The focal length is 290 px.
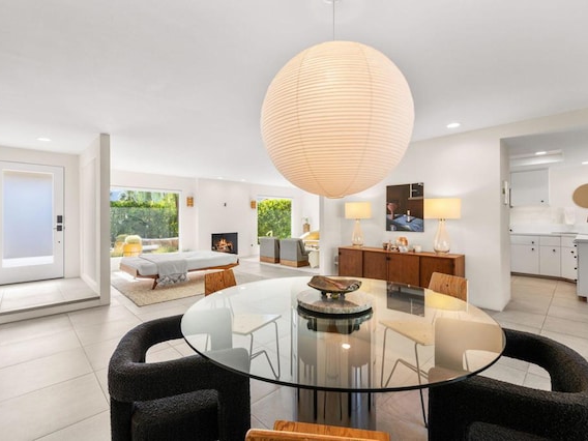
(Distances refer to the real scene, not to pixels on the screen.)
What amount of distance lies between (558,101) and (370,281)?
2.75 metres

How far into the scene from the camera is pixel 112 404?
1171 millimetres

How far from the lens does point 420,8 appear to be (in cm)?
166

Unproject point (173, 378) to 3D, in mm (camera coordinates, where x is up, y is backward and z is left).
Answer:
(-609, -1133, 464)

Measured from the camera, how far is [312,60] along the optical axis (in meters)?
1.20

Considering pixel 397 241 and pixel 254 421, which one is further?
pixel 397 241

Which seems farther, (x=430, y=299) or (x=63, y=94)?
(x=63, y=94)

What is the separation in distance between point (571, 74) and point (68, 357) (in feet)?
16.7

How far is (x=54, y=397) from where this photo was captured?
214cm

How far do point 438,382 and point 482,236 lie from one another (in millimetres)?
3572

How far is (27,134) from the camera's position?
166 inches

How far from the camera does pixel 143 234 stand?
777cm

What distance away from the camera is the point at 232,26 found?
6.05 ft

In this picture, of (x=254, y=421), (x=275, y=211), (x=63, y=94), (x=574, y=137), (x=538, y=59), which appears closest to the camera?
(x=254, y=421)

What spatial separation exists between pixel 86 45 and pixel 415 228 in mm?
4348

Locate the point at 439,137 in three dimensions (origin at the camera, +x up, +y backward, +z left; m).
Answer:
(1.23, -4.26, -2.16)

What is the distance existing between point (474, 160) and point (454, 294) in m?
2.51

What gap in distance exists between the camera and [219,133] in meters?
4.17

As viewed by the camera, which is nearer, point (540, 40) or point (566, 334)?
point (540, 40)

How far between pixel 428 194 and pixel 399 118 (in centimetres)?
351

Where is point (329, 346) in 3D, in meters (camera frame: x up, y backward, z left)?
(-0.59, -1.37, -0.17)

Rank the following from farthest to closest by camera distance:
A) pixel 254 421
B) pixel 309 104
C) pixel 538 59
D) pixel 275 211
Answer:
pixel 275 211
pixel 538 59
pixel 254 421
pixel 309 104

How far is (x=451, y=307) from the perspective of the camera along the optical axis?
192 cm
